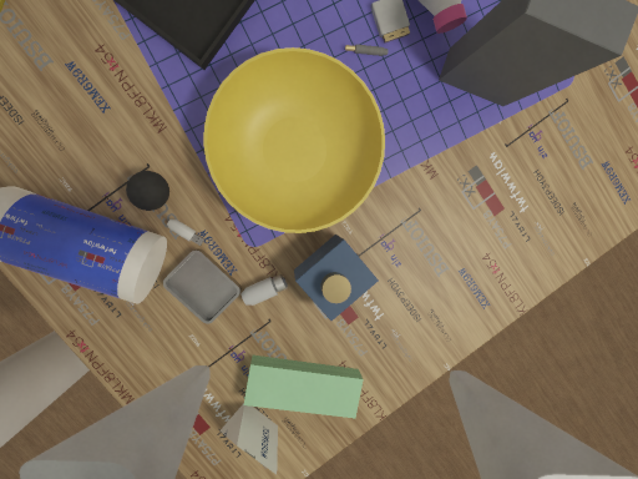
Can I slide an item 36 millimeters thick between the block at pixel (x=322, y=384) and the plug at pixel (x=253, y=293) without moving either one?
Yes.
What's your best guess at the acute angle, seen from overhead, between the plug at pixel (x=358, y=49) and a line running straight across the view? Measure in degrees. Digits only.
4
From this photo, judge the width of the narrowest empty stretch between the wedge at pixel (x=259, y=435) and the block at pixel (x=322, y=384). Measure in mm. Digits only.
10
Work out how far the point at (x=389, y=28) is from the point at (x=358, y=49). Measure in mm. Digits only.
39
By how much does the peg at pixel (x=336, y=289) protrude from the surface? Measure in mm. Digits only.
15
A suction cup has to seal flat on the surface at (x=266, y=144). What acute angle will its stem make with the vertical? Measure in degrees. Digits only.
2
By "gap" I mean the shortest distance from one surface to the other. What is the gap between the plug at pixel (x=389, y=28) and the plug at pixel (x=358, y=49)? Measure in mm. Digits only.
6
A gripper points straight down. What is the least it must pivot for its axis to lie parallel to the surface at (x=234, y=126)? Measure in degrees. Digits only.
48
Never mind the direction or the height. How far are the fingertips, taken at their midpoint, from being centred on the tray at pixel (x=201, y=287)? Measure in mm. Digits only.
107
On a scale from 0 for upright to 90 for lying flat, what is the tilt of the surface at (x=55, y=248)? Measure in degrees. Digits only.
88
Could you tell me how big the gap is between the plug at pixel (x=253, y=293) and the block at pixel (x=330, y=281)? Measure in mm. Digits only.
12
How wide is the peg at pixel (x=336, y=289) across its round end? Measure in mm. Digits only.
27
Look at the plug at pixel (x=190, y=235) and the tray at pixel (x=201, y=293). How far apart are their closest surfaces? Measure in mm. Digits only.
5
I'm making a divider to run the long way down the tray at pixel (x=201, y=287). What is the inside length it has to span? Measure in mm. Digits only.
62
